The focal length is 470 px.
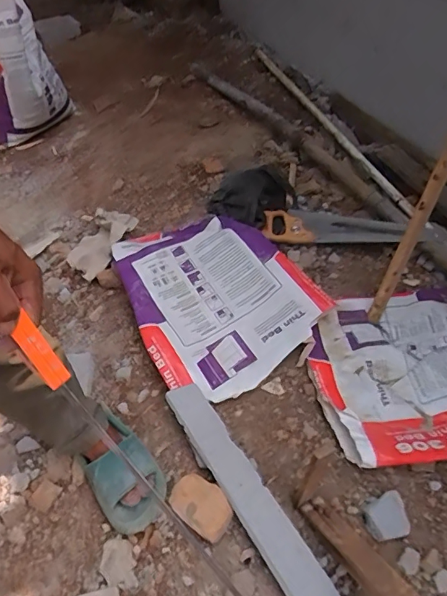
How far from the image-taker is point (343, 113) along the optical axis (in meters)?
1.638

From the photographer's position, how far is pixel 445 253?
46.50 inches

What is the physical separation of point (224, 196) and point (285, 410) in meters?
0.679

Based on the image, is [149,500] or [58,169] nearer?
[149,500]

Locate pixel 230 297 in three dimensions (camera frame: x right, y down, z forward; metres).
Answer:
(0.016, -0.001, 1.160)

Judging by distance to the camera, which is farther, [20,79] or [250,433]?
[20,79]

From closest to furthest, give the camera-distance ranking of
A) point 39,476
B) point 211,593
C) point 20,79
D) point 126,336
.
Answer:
point 211,593 → point 39,476 → point 126,336 → point 20,79

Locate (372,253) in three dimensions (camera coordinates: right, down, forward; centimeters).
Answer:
(40.3, -12.0, 128.2)

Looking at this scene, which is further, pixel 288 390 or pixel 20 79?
pixel 20 79

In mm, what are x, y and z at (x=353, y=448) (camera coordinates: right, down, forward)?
(251, 291, 912)

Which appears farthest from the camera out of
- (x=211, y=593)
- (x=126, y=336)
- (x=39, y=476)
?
(x=126, y=336)

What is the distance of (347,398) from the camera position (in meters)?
0.977

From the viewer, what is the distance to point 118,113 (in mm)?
1802

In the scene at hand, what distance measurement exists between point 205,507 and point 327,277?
2.098 feet

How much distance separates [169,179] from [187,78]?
2.074 ft

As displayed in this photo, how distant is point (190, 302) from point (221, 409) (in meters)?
0.278

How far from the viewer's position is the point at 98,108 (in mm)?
1909

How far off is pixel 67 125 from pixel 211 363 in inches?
47.28

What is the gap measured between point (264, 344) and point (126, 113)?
1189 mm

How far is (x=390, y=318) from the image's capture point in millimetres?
1131

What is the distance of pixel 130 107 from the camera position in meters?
1.878

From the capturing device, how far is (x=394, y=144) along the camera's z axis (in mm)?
1469

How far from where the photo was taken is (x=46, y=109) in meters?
1.647
